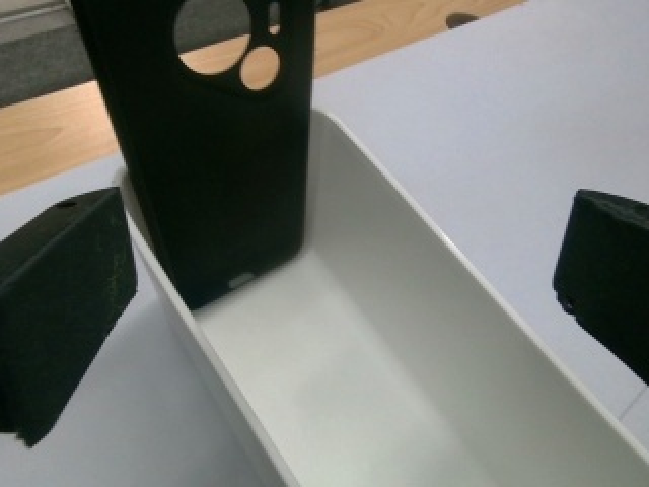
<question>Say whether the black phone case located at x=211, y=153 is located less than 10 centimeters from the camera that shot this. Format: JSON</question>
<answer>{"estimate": false}</answer>
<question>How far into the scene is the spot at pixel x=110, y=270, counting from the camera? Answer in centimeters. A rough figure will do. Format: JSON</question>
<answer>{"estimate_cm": 8}</answer>
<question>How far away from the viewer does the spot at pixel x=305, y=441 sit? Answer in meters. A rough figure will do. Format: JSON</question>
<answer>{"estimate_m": 0.20}</answer>
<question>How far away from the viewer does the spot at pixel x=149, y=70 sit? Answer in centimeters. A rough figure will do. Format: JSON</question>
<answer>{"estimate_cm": 13}</answer>
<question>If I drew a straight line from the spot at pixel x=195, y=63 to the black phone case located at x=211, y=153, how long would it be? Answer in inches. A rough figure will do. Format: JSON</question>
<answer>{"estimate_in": 10}</answer>
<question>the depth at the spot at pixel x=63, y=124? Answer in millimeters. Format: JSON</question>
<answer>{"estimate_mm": 315}</answer>
